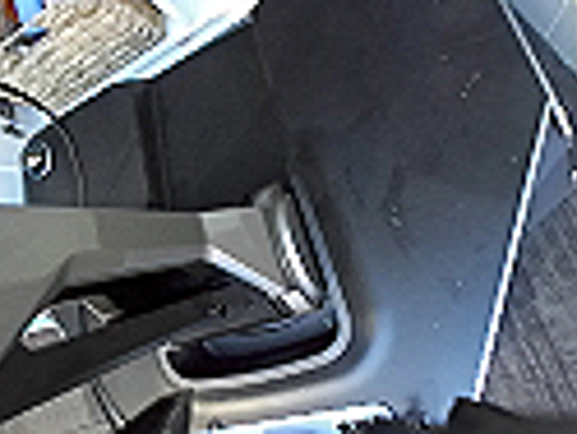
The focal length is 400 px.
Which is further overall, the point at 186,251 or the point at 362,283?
the point at 362,283

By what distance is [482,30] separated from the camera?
39.0cm

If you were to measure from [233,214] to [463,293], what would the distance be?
0.715ft

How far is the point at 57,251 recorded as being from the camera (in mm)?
149

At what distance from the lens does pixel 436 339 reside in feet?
1.211

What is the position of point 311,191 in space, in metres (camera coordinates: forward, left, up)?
(0.424, -0.023, 0.026)

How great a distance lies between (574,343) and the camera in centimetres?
61.2

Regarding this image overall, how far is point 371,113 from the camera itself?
1.362ft

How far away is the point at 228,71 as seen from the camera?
526 millimetres

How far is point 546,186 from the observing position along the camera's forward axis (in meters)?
0.385

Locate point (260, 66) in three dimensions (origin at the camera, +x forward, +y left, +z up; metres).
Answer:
(0.507, 0.036, 0.189)

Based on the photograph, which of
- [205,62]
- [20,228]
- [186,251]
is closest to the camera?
[20,228]

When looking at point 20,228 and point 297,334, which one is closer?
point 20,228

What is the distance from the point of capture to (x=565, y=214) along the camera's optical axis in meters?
0.617

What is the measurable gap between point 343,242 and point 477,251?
0.384ft

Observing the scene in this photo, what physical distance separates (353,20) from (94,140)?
0.368 m

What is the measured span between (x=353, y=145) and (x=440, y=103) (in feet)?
0.288

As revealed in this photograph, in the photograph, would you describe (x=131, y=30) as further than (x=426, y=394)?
Yes

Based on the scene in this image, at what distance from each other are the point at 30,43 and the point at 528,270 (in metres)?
0.857

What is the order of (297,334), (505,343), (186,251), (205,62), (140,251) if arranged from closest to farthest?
(140,251), (186,251), (297,334), (205,62), (505,343)

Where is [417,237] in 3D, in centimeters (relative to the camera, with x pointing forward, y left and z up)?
(38.5, -11.8, -1.9)

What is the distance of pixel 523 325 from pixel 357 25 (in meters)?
0.499

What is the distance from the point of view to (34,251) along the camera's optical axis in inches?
5.51
